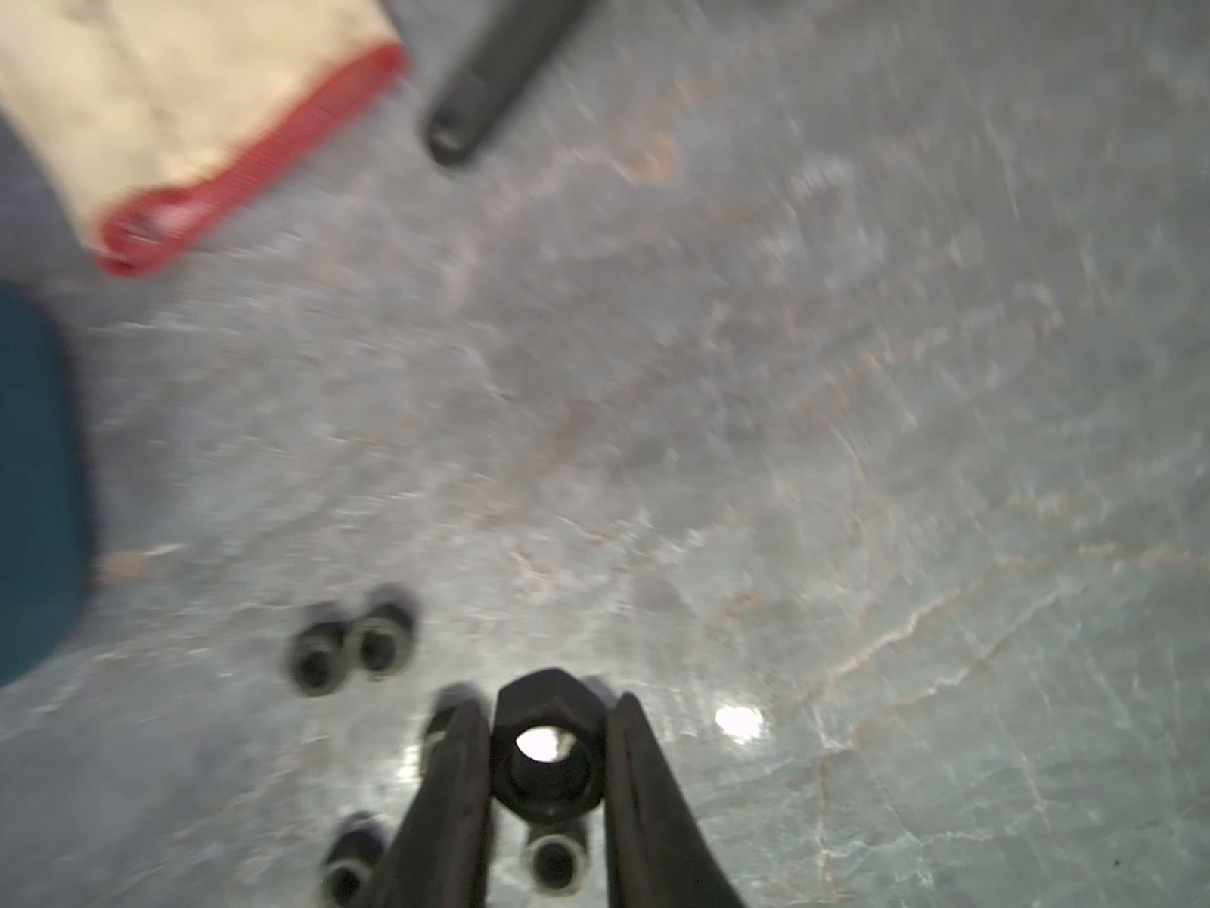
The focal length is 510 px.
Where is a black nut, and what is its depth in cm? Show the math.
Position in the image: (317, 667)
Opposite edges: (287, 660), (346, 657)
Apparent span = √((346 - 287)² + (660 - 657)²) = 59 px
Real span ≈ 2.0 cm
Distance from the camera = focal length · real span / apparent span = 510 · 2.0 / 59 = 17.3 cm
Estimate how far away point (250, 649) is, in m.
0.190
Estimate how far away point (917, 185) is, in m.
0.173
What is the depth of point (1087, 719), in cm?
17.0
